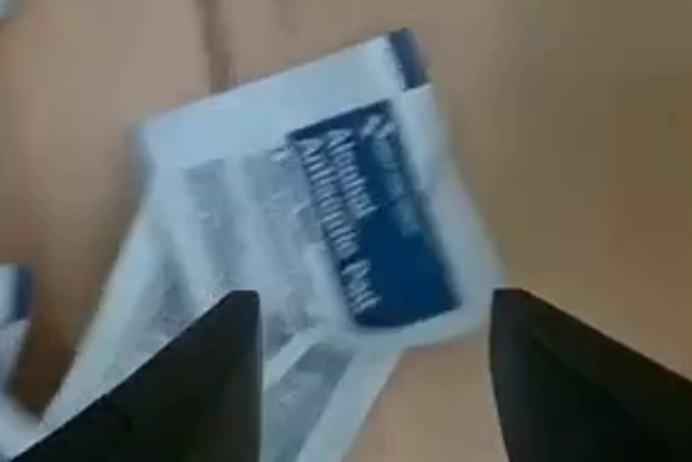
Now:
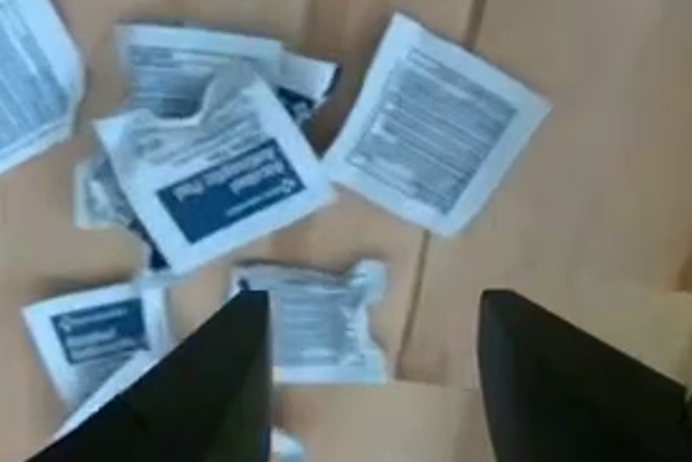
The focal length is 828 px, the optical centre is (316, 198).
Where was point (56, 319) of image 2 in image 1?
out of view
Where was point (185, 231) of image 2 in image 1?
out of view
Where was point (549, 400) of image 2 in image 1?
on the gripper
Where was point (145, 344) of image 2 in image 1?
out of view
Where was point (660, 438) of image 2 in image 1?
on the gripper
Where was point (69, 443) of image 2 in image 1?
on the gripper
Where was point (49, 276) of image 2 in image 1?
out of view
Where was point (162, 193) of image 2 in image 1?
out of view
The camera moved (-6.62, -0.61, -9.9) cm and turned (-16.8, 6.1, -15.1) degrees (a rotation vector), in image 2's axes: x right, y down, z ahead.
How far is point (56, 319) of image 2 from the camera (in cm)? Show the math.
Same point in image 1: out of view, so can't triangulate
Depth ≈ 27.2 cm
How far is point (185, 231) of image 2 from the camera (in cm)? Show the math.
Same point in image 1: out of view, so can't triangulate
Depth ≈ 24.6 cm
